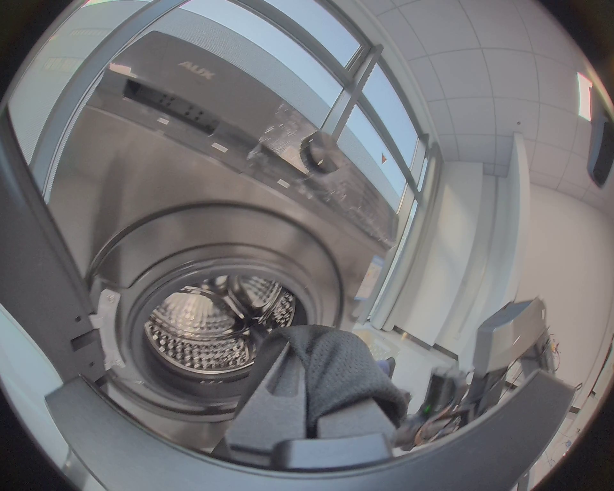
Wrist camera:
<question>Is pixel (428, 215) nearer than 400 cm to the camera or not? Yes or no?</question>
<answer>Yes</answer>
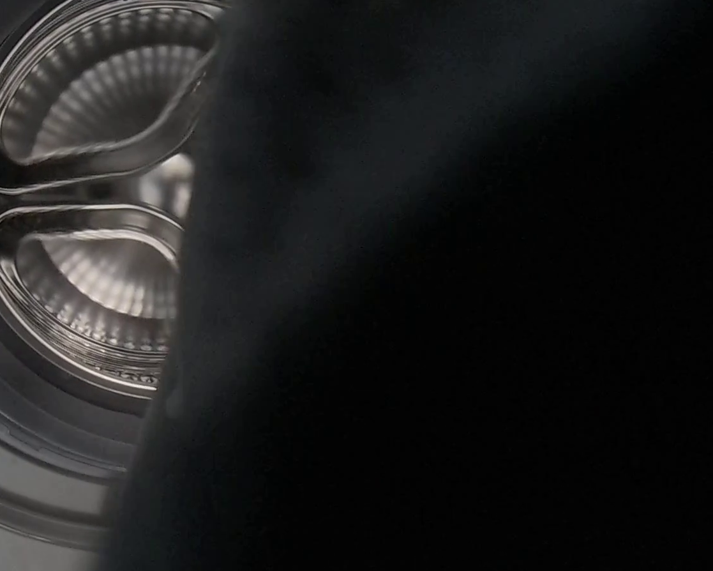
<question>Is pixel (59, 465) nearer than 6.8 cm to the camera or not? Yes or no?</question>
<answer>No</answer>
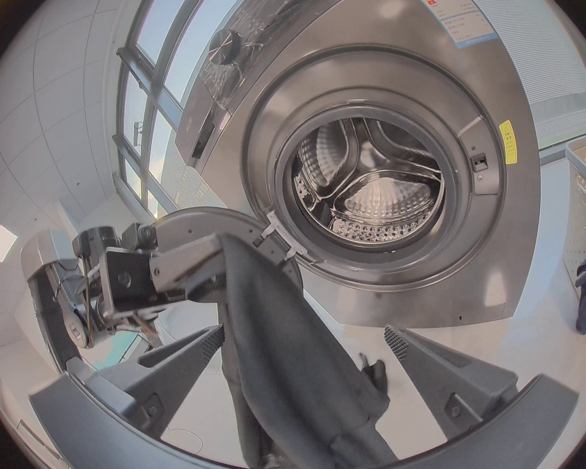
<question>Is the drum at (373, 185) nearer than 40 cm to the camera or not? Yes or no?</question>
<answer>No</answer>
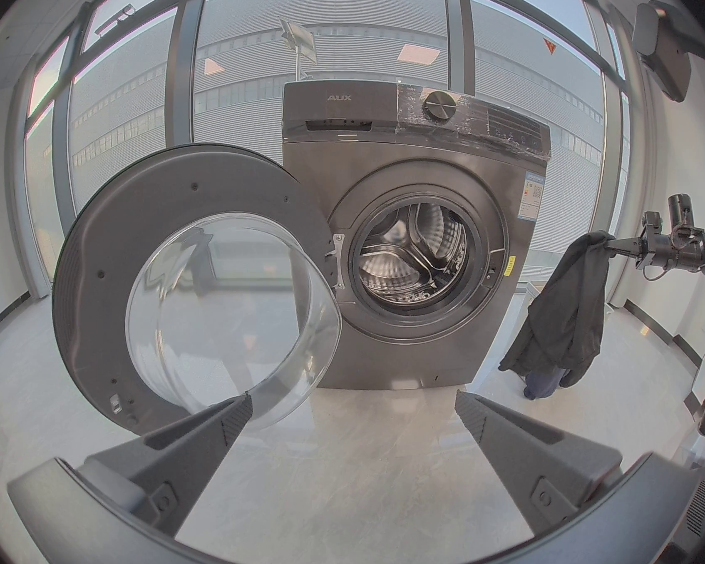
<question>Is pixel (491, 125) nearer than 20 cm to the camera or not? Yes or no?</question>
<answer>No</answer>
